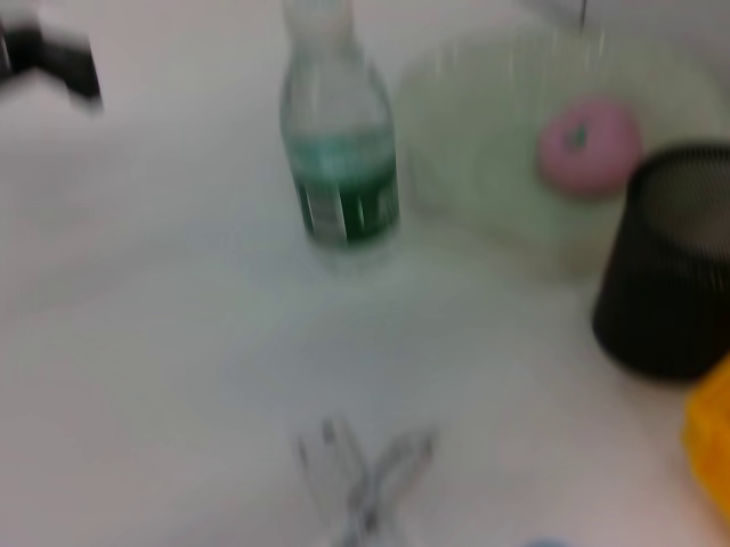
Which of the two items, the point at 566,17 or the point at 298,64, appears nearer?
the point at 298,64

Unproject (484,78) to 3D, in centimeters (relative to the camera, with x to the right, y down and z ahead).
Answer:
(8.7, -15.4, 54.2)

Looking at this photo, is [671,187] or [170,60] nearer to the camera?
[671,187]

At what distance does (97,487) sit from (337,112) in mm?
221

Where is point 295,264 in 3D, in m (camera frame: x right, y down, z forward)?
(-0.050, -0.007, 0.447)

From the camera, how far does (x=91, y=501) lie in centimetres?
34.2

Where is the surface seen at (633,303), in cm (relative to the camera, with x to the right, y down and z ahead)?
(12.6, 1.4, 33.5)

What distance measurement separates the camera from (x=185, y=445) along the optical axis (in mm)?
360

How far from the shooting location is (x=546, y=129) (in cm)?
48.9

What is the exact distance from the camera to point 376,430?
35.6 centimetres

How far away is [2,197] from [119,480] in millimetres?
287

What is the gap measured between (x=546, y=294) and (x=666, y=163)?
105 mm

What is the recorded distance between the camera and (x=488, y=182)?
18.99 inches

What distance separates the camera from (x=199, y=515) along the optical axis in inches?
13.07

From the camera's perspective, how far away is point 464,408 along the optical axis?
1.184 ft

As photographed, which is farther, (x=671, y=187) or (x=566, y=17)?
(x=566, y=17)

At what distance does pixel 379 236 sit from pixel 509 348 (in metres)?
0.10

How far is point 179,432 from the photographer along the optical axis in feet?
1.20

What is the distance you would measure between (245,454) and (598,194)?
10.86 inches

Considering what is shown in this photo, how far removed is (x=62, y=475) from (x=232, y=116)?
1.072ft

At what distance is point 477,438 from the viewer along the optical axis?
1.144 ft
